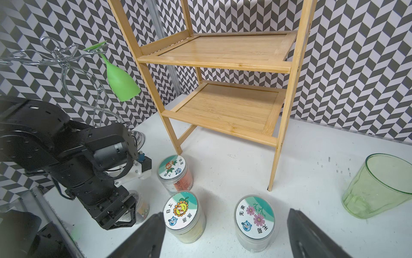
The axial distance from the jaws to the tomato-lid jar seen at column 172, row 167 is 24.6 centimetres.
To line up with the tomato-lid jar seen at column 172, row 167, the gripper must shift left.
